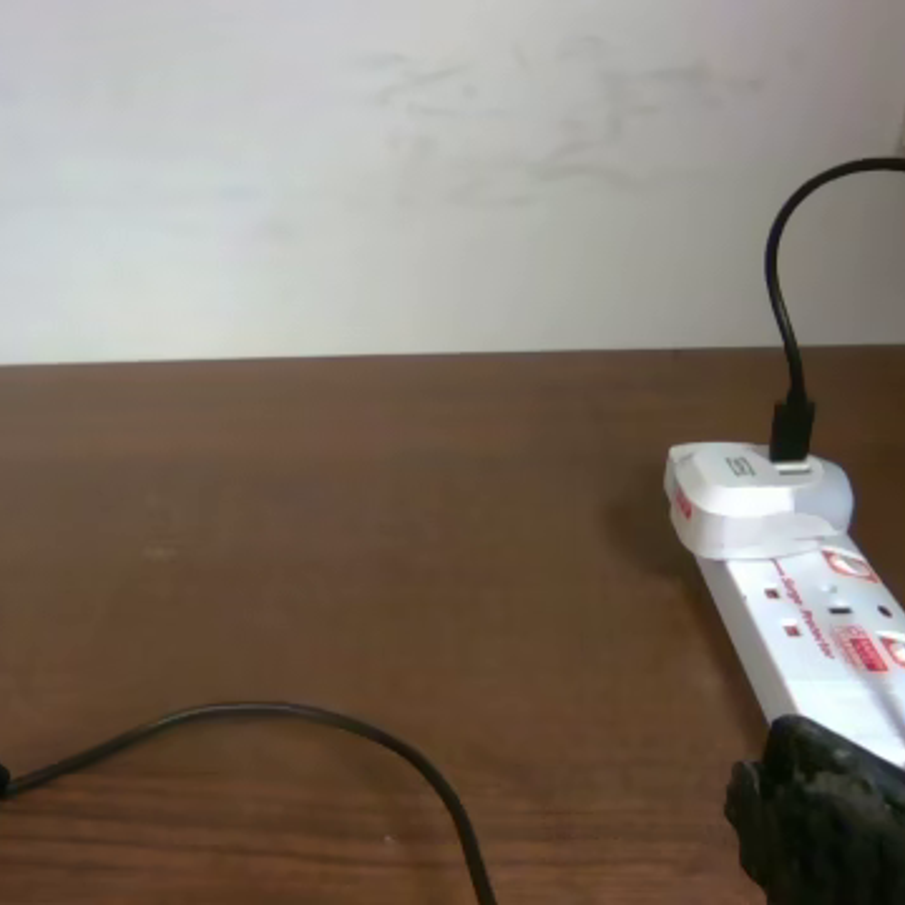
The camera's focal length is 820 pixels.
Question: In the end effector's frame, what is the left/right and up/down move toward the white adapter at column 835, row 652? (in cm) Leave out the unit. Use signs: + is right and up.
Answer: [17.1, -12.2]

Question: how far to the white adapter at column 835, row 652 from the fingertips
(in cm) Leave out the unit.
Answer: 27.2

